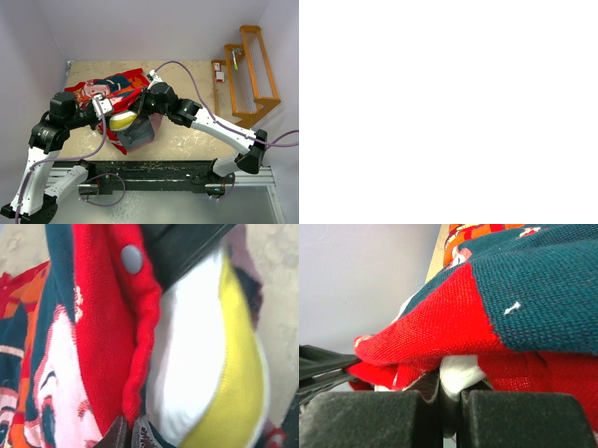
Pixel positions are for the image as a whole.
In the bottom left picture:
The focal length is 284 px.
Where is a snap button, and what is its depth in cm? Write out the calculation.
Position in the image: (132, 259)
Opposite edges: (131, 245), (131, 273)
Size in pixels = 273 - 245 = 28 px
Physical size ≈ 1.4 cm
Depth = focal length * physical size / size in pixels = 284 * 1.4 / 28 = 14.2 cm
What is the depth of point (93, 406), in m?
0.145
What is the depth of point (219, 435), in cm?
15.0
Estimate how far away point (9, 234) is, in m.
0.639
